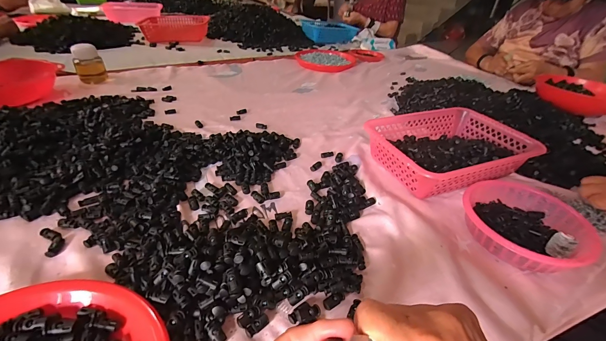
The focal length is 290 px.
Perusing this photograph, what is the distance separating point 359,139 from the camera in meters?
0.67

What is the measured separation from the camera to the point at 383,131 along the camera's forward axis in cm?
61.4

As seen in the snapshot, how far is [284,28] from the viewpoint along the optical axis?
4.652 feet

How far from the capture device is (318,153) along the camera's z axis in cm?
61.8

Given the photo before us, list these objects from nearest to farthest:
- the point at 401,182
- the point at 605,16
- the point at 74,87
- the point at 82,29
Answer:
1. the point at 401,182
2. the point at 74,87
3. the point at 605,16
4. the point at 82,29

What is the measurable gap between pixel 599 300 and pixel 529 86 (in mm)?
850

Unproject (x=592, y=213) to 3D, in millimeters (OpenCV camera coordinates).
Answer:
(490, 72, 482)

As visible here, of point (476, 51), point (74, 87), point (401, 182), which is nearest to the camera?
point (401, 182)

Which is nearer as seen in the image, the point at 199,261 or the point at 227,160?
the point at 199,261

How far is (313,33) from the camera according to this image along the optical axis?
1376mm

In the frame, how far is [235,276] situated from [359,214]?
9.00 inches

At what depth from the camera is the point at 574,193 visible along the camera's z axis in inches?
20.71

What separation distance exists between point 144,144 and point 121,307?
0.34 m

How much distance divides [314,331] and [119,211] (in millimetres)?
379

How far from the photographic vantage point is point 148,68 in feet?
3.08

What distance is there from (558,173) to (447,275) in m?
0.39

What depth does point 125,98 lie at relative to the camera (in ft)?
2.48

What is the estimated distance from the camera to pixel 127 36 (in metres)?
1.19

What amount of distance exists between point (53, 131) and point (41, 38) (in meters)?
0.77

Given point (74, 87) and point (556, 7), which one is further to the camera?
point (556, 7)

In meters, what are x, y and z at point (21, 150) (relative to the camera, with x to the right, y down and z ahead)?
(-0.506, -0.035, 0.512)

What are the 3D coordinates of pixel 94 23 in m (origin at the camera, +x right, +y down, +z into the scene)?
(-0.846, -0.595, 1.157)
